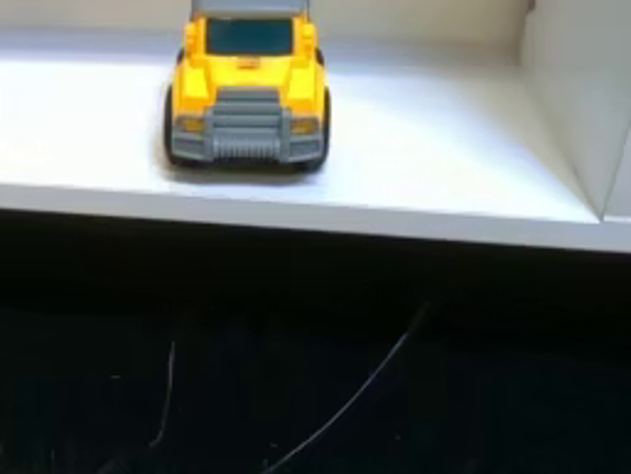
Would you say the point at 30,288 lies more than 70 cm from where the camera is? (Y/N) N.
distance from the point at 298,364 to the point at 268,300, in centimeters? Close to 4.9 cm.
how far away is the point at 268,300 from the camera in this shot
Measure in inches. That's 15.5 in.
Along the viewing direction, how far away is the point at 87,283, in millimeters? Around 396 mm.
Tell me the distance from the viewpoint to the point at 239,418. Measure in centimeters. The point at 239,418 sits about 32.4 cm away.
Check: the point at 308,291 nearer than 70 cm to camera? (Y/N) Y.
